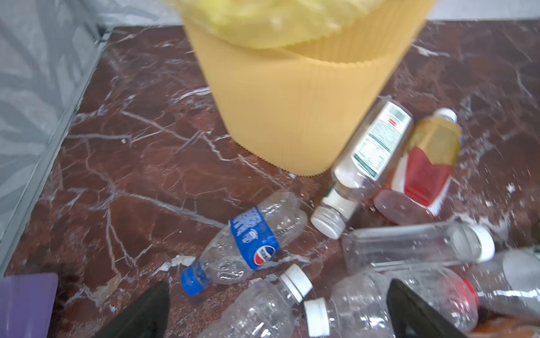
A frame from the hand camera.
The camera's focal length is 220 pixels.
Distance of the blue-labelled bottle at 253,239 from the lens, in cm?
The blue-labelled bottle at 253,239 sits about 24.9 centimetres away.
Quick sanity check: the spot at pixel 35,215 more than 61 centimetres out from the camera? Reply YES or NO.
NO.
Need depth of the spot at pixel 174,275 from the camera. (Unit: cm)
That's 27.7 centimetres.
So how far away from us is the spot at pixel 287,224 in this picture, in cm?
25.5 centimetres, roughly.
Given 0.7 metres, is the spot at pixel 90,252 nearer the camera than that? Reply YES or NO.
YES.
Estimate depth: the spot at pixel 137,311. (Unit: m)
It's roughly 0.077 metres from the lens.
